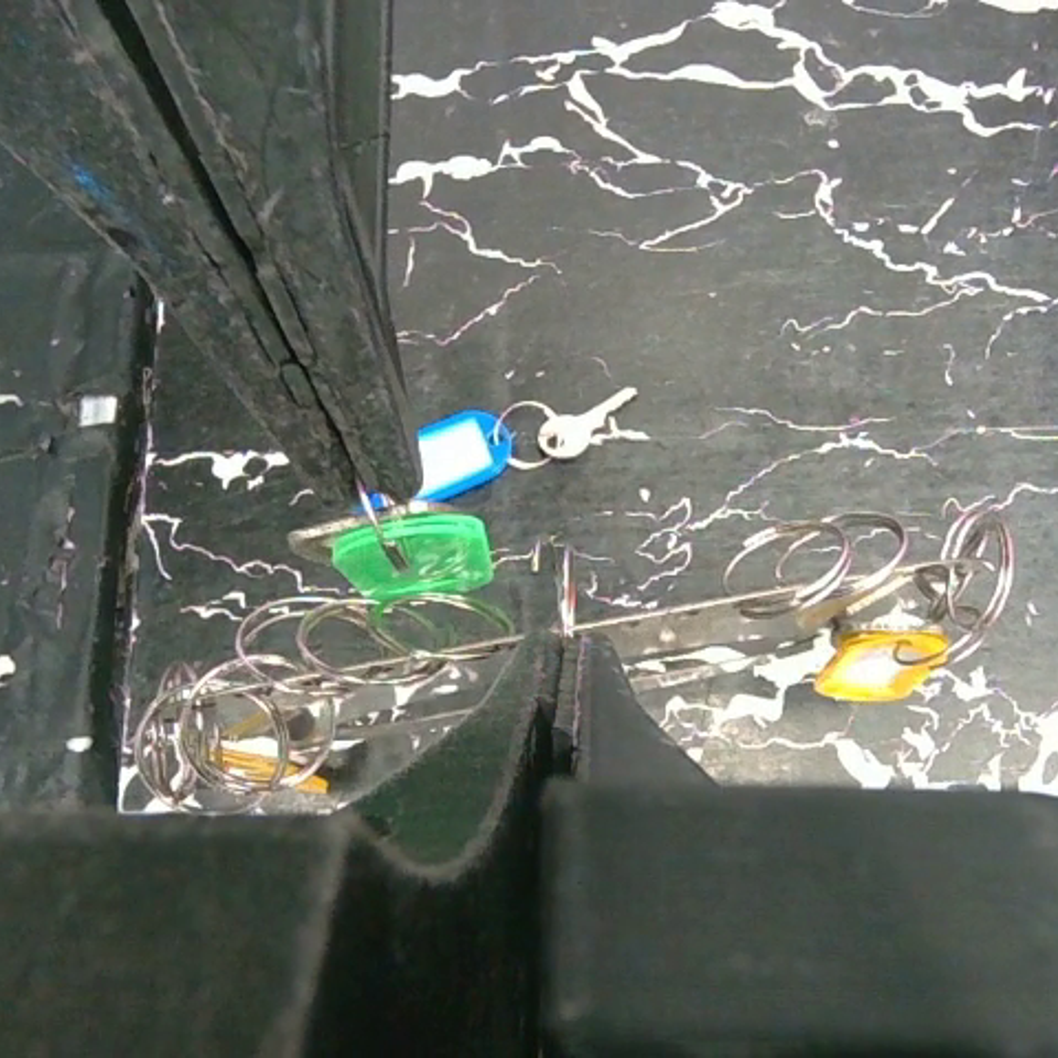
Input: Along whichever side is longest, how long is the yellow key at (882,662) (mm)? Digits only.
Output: 30
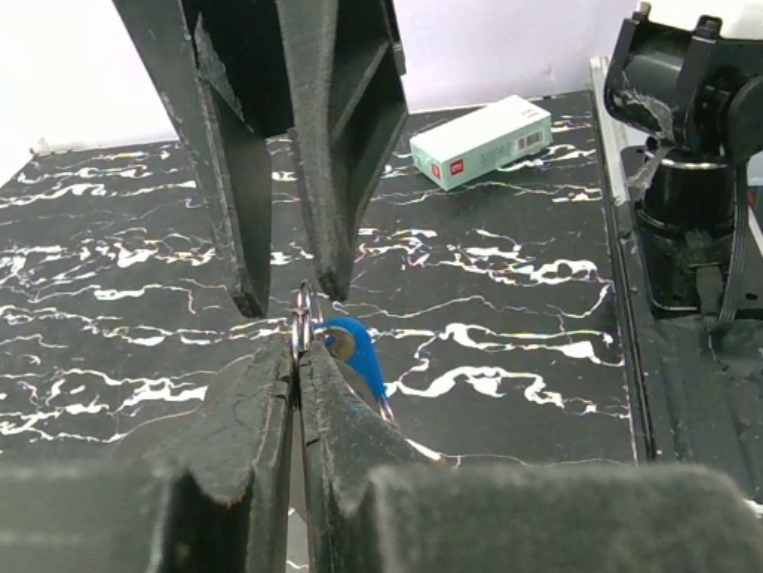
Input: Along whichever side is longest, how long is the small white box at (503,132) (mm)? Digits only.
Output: 123
